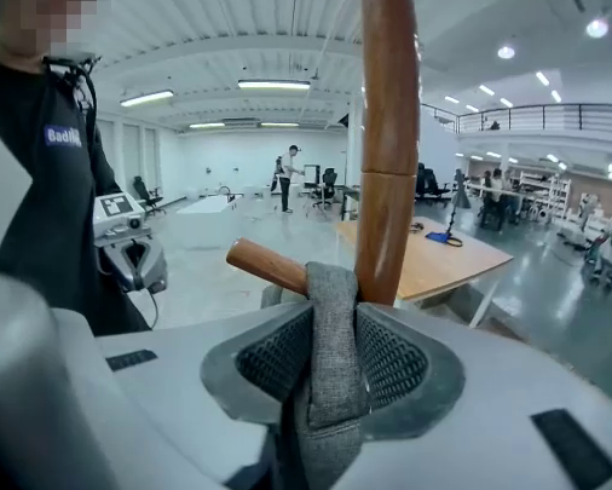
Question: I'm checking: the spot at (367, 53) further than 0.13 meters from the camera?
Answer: No.

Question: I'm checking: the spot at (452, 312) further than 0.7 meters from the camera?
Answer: Yes.

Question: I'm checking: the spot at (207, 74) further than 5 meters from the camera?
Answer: No.

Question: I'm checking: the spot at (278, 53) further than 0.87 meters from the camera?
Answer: Yes.

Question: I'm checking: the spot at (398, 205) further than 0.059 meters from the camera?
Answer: Yes.

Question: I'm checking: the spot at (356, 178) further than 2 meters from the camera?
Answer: Yes.

